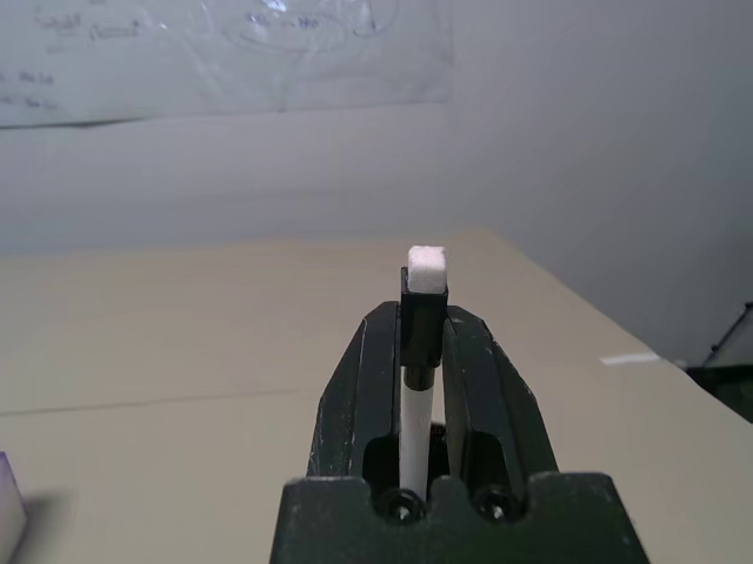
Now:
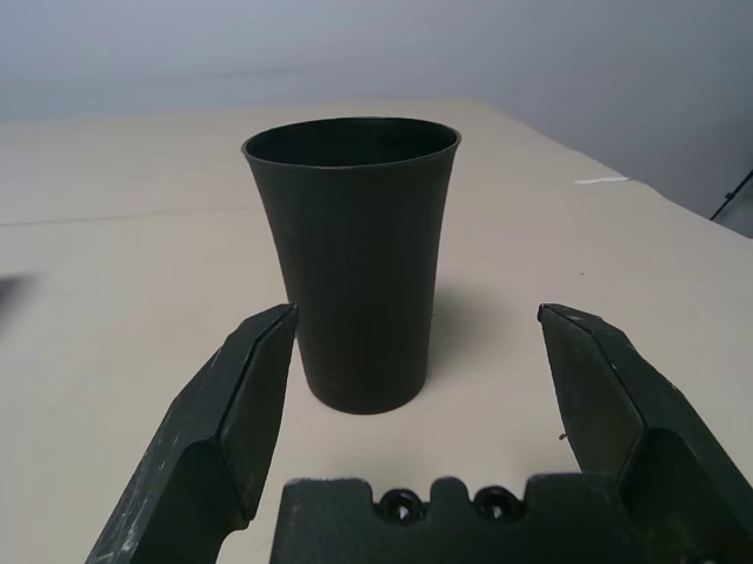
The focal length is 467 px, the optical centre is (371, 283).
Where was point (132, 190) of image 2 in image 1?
[167, 366]
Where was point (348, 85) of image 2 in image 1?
[371, 217]
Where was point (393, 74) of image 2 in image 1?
[413, 207]
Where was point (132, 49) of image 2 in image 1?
[170, 189]
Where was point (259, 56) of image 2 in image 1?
[287, 194]
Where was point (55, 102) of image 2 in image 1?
[96, 235]
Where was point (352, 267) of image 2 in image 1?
out of view
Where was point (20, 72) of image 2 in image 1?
[68, 209]
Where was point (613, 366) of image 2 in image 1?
on the gripper
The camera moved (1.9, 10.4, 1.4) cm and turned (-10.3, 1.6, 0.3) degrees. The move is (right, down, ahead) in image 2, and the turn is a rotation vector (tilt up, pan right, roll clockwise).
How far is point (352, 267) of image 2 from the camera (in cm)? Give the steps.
Same point in image 1: out of view, so can't triangulate
Depth by eye ≈ 17.3 cm
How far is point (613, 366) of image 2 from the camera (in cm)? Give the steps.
Same point in image 1: it moves with the camera, so can't triangulate
Depth by eye ≈ 9.2 cm
